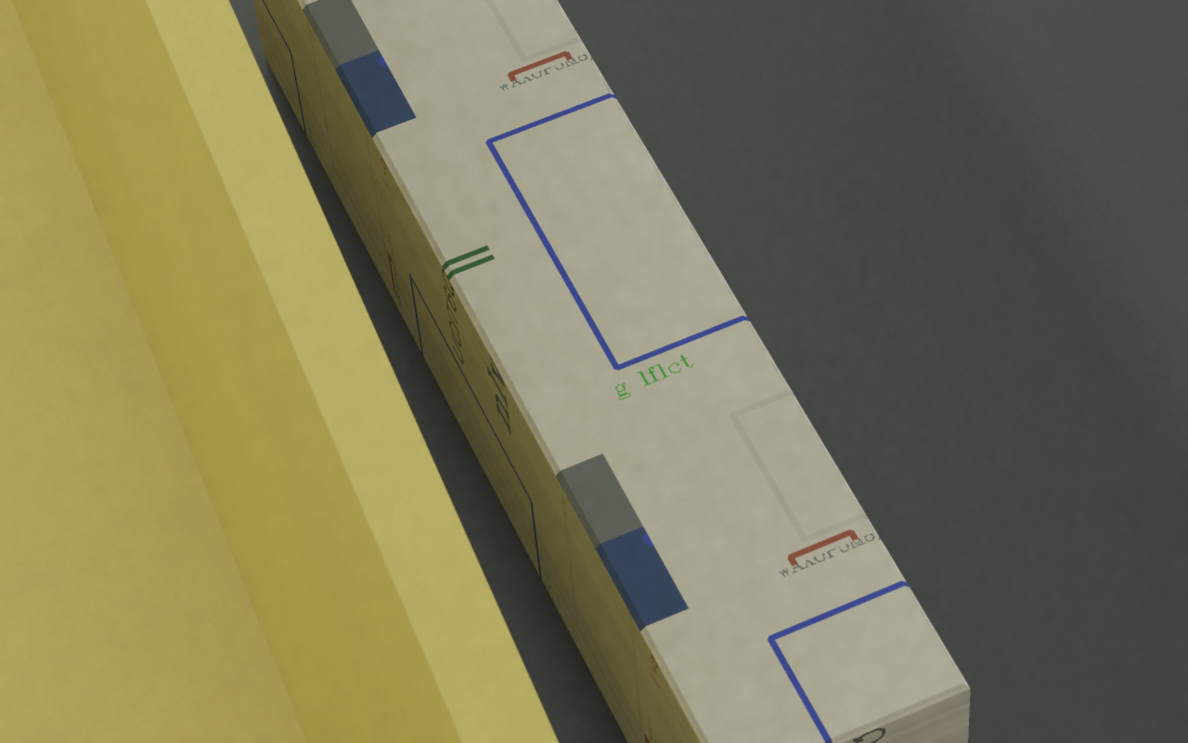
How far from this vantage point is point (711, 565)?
19.75 inches

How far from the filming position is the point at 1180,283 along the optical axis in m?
0.579

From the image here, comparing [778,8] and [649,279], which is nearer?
[649,279]

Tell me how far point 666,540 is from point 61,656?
0.099m

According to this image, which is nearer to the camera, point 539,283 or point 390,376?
point 390,376

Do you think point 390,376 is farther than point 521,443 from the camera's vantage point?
No

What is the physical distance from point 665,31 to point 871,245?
5.5 centimetres

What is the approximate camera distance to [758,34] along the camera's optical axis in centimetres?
61.3

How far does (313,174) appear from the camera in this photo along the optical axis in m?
0.602

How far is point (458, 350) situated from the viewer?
0.547 m

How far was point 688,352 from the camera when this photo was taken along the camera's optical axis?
1.714 feet

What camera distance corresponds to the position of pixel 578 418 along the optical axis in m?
0.517

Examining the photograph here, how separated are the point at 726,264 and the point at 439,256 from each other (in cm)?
6.6

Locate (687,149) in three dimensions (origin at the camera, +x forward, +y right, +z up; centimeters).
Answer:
(60.0, 1.5, 3.5)

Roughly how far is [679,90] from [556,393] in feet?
0.335

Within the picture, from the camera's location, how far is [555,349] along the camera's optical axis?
52.4 centimetres

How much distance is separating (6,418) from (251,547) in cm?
7.6

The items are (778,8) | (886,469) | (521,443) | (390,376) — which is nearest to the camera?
(390,376)

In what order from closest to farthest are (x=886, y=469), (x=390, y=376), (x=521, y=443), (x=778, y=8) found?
(x=390, y=376), (x=521, y=443), (x=886, y=469), (x=778, y=8)

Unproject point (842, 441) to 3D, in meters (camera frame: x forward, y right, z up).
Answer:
(0.566, 0.037, -0.010)

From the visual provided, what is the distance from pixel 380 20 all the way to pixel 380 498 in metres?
0.213

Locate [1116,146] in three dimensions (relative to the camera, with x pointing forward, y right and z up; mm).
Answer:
(596, 82, 35)

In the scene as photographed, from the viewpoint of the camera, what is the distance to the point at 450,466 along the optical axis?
567 mm
